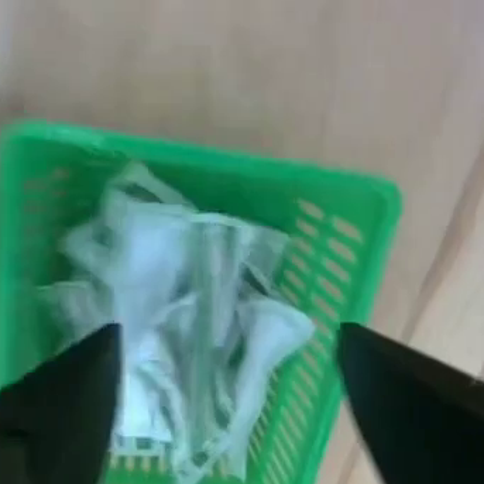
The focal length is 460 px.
What forward advance puts the fingertips level with the green basket @ (345, 282), in centimetres? A rough figure will do.

4 centimetres

Quick one: is the green basket @ (345, 282) leftward of the tool tip? (yes/no)

No

